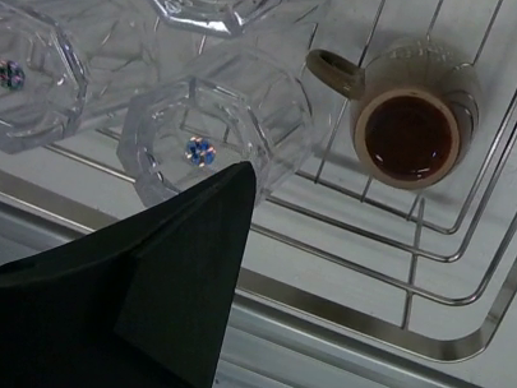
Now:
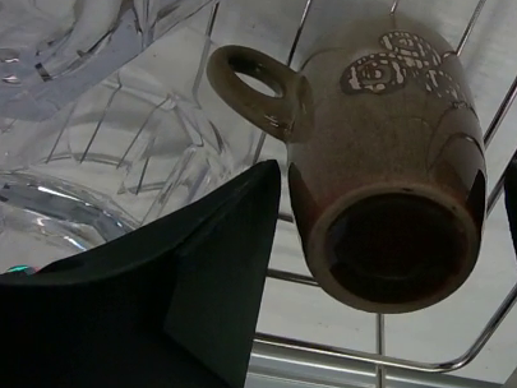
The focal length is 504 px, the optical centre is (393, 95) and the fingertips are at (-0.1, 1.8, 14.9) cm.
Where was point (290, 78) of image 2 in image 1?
[356, 70]
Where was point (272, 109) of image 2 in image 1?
[345, 81]
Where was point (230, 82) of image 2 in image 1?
[321, 65]
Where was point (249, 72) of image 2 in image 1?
[332, 63]
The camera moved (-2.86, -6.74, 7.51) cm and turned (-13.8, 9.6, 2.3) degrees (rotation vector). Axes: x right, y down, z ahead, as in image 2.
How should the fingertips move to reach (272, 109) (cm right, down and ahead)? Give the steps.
Same point in image 1: (345, 81)
Lens distortion: small
Corrected for the turn = (345, 81) rotated by (13.8, -9.6, -2.3) degrees = (251, -43)
Parallax in y = -43 - 109 = -152 px
Pixels from centre = -43 - 95 = -138 px
Depth = (focal length · move down - pixels from centre · move ahead) / parallax = (504 · (-6.74) - (-138) · 7.51) / (-152) = (-3396.96 - (-1036.38)) / (-152) = -2360.58 / (-152) = 15.5 cm
Right of the camera = (x - centre x) · depth / focal length = (272 - 393) · 15.5 / 504 = -3.7 cm
Down from the camera = (y - centre y) · depth / focal length = (109 - 95) · 15.5 / 504 = 0.4 cm
From the fingertips = (right, down, depth) - fingertips = (-3.7, 0.4, 15.5) - (-0.1, 1.8, 14.9) = (-3.6, -1.4, 0.6) cm
Would closing now pinch that exact spot? maybe
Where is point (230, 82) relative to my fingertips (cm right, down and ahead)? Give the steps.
Same point in image 1: (321, 65)
Lens distortion: small
Corrected for the turn = (321, 65) rotated by (13.8, -9.6, -2.3) degrees = (222, -60)
Parallax in y = -60 - 82 = -142 px
Pixels from centre = -60 - 95 = -155 px
Depth = (focal length · move down - pixels from centre · move ahead) / parallax = (504 · (-6.74) - (-155) · 7.51) / (-142) = (-3396.96 - (-1164.05)) / (-142) = -2232.91 / (-142) = 15.7 cm
Right of the camera = (x - centre x) · depth / focal length = (230 - 393) · 15.7 / 504 = -5.1 cm
Down from the camera = (y - centre y) · depth / focal length = (82 - 95) · 15.7 / 504 = -0.4 cm
From the fingertips = (right, down, depth) - fingertips = (-5.1, -0.4, 15.7) - (-0.1, 1.8, 14.9) = (-5.0, -2.2, 0.8) cm
Would closing now pinch that exact spot? no
